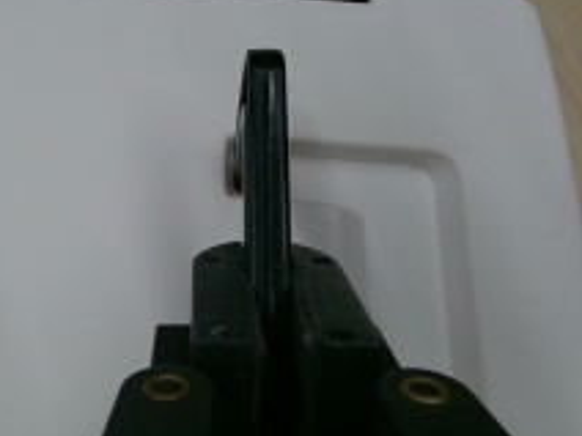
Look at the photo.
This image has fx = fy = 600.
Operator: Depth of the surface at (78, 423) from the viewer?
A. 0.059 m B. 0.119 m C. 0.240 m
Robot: B
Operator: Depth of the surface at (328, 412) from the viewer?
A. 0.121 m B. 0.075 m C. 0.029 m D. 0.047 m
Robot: B
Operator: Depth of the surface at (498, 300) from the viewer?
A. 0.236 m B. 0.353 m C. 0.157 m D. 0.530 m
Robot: C
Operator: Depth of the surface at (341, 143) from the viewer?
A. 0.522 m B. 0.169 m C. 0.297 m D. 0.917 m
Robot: B
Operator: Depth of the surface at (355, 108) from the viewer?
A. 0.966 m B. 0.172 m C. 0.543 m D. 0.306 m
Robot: B
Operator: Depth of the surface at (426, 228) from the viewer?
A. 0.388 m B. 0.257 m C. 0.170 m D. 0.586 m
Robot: C
